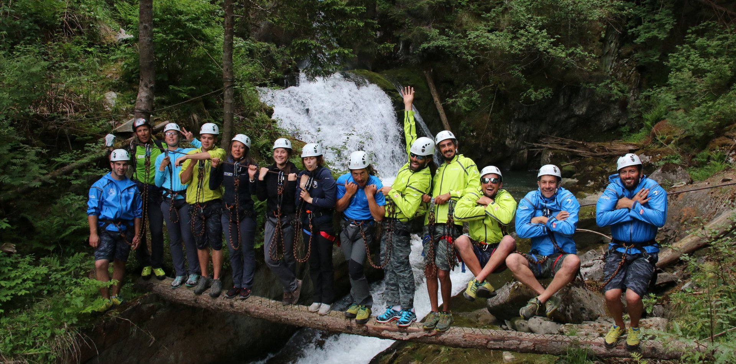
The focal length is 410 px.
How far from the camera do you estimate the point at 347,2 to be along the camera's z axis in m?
11.5

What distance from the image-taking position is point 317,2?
7.37 meters

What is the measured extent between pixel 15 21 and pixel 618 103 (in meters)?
19.3

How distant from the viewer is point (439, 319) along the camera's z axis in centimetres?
475

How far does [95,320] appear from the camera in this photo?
5.06 metres

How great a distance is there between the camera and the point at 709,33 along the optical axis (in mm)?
13195

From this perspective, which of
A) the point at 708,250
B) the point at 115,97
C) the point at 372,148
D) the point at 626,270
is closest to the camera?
the point at 626,270

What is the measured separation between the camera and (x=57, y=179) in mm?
6184

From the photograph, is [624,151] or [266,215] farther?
[624,151]

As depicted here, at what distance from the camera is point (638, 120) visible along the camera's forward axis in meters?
16.5

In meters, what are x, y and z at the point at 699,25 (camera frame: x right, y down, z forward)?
(10.48, -4.94, 13.04)

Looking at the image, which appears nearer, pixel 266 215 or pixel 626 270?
pixel 626 270

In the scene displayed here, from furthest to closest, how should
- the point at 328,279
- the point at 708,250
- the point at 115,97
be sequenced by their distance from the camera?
1. the point at 115,97
2. the point at 708,250
3. the point at 328,279

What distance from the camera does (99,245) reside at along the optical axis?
5.34 m

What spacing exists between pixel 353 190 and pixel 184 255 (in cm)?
295

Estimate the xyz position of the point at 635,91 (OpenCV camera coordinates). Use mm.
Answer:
(10728, -3617, 16516)

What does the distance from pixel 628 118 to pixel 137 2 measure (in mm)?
17690

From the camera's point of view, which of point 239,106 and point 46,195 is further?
point 239,106

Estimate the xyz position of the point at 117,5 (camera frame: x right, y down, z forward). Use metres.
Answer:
(-5.05, -3.57, 8.31)

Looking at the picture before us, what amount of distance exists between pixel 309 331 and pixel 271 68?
854 cm

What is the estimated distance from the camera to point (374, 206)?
15.8 feet

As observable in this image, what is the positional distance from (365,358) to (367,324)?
2.44 m

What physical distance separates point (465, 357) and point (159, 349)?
4.31 metres
